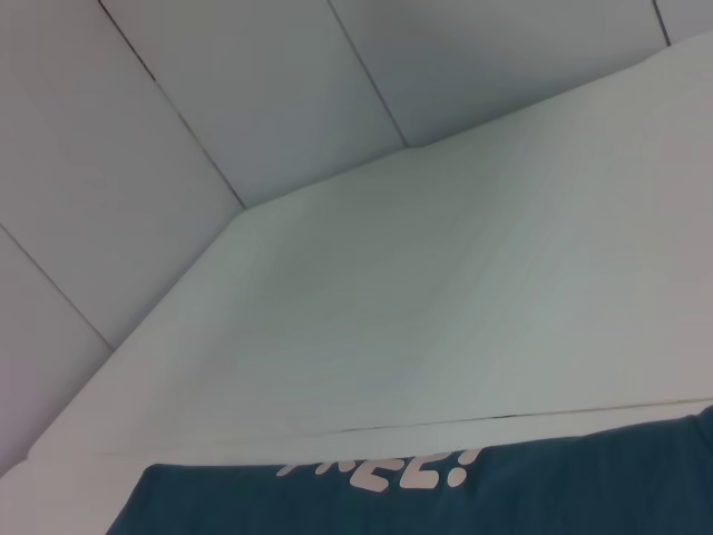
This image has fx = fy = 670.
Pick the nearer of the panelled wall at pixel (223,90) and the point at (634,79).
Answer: point at (634,79)
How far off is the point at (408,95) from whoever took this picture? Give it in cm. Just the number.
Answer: 99.6
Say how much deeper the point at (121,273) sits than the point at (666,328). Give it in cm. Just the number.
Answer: 63.5
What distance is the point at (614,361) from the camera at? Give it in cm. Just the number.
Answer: 45.8
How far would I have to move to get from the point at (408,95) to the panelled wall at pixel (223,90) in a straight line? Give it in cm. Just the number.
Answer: 33.2
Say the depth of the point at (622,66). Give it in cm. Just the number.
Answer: 85.1
